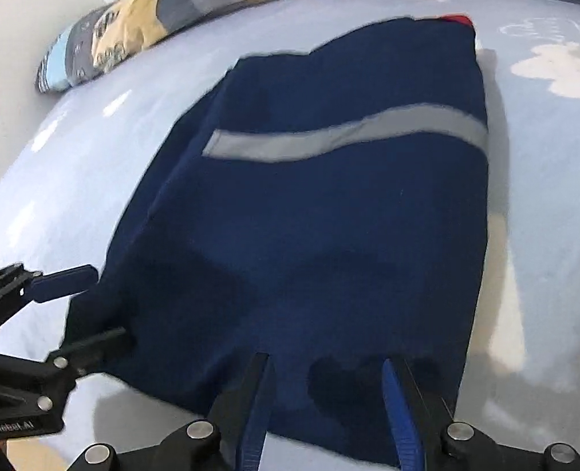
sensor-to-spot at (496, 130) distance	9 inches
camera depth of the folded navy garment @ (321, 220)	8 inches
Euclidean the spot at (434, 7)–the spot at (133, 140)	19 inches
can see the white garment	no
